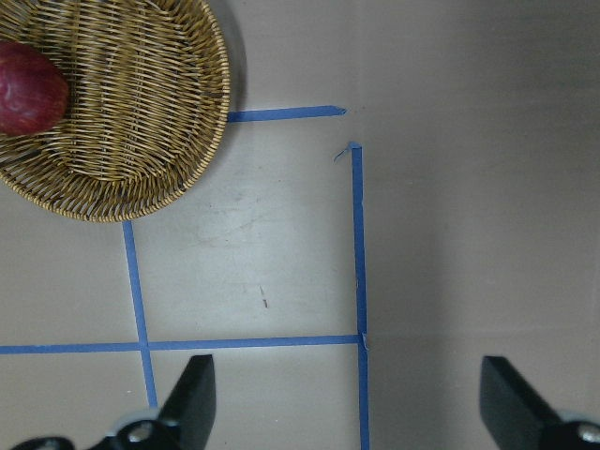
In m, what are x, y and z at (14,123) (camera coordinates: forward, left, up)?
(0.360, 0.239, 0.086)

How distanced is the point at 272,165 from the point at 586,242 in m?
0.317

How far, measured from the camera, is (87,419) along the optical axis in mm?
488

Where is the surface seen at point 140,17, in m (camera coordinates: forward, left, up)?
(0.393, 0.147, 0.190)

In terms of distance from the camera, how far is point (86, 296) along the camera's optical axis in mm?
458

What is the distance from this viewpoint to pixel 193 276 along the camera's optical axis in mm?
449

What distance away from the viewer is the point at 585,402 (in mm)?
462

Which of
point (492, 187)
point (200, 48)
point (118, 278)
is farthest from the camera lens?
point (118, 278)

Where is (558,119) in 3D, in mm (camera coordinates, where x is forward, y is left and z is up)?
(403, -237, 100)

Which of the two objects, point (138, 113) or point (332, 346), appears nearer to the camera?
point (138, 113)

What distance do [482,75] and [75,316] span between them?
47.3 centimetres

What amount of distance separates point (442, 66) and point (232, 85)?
0.635 ft

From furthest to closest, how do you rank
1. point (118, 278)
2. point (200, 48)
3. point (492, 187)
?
point (118, 278) > point (492, 187) > point (200, 48)

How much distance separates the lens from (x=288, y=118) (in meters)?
0.413

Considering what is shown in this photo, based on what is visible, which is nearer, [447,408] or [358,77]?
[358,77]

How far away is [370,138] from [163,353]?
313 mm

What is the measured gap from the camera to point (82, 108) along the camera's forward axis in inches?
16.13

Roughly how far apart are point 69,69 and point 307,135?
0.750 feet

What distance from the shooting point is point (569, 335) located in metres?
0.447

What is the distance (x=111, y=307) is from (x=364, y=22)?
37.9 cm

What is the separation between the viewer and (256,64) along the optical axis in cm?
40.4

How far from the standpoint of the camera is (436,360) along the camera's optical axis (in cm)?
45.8

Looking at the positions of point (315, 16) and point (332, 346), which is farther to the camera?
point (332, 346)
